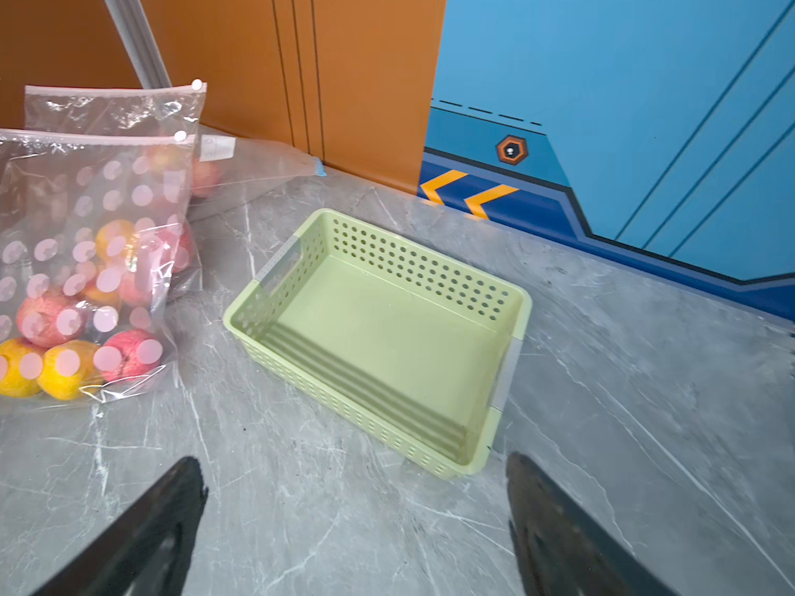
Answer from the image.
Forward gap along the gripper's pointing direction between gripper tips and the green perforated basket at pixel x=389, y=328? about 33 centimeters
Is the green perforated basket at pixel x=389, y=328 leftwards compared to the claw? no
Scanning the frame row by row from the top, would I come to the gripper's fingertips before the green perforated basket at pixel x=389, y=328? no
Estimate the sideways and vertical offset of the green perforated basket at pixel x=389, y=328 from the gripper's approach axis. 5 centimeters to the right, then 18 centimeters down
